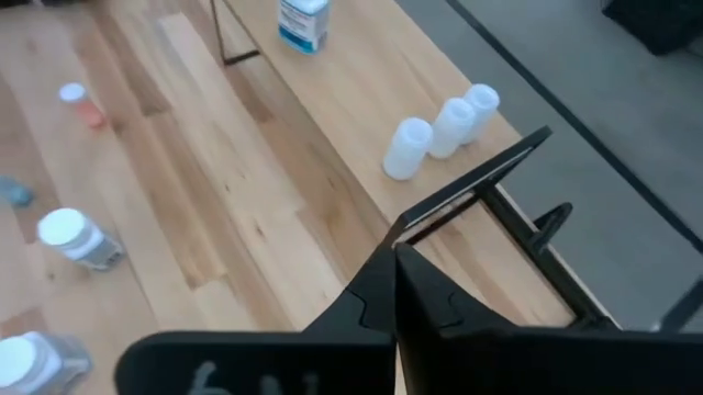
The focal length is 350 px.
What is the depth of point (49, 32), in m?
0.55
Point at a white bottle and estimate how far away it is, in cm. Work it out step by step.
Location: (69, 232)
Opposite edges: (69, 258), (92, 220)
Apparent size = √((92 − 69)² + (258 − 220)²) = 44 px
True size ≈ 4.4 cm
Distance = focal length × true size ÷ apparent size = 350 × 4.4 ÷ 44 = 35.0 cm
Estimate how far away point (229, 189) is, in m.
0.48
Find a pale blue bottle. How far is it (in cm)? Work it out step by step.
Location: (309, 44)
Opposite edges: (279, 26), (326, 26)
Apparent size = 326 − 279 = 47 px
True size ≈ 5.4 cm
Distance = focal length × true size ÷ apparent size = 350 × 5.4 ÷ 47 = 40.2 cm
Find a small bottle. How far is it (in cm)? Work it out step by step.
Location: (411, 143)
Opposite edges: (392, 141), (423, 156)
Apparent size = √((423 − 392)² + (156 − 141)²) = 34 px
True size ≈ 3.0 cm
Distance = focal length × true size ÷ apparent size = 350 × 3.0 ÷ 34 = 30.9 cm
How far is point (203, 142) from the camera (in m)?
0.51
